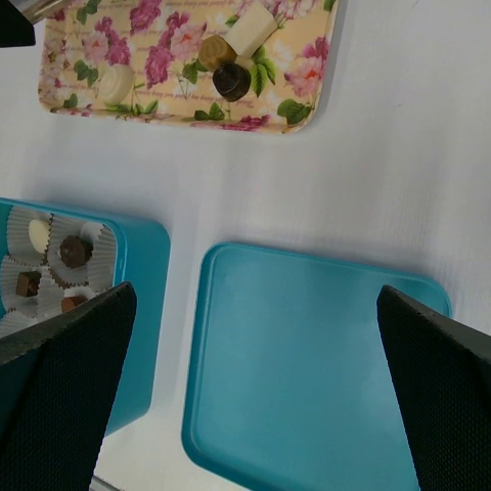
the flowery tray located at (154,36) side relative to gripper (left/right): Left.
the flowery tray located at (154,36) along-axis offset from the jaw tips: 27.9 cm.
